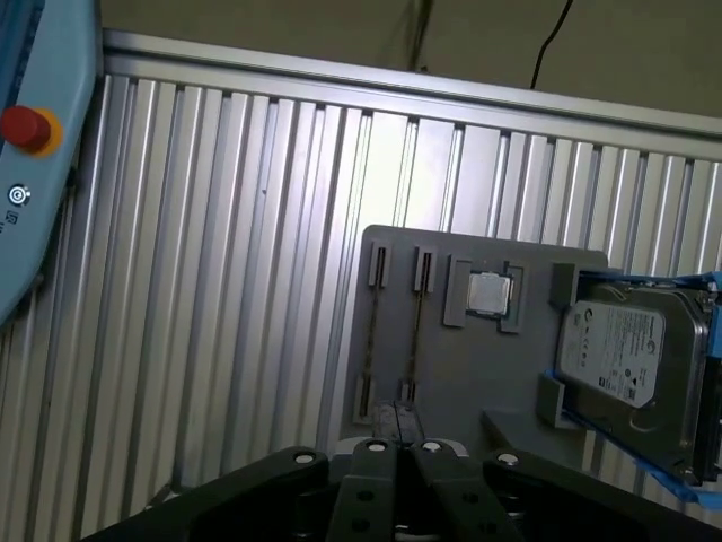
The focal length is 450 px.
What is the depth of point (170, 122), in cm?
37.2
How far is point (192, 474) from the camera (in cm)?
37.7
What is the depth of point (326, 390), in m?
0.377
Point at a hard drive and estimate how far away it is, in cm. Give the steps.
Position in the image: (637, 356)
Endpoints: (639, 277), (639, 457)
Size in the image = 457 − 277 = 180 px
Physical size ≈ 10.8 cm
Distance from the camera = focal length × physical size / size in the image = 450 × 10.8 / 180 = 27.0 cm
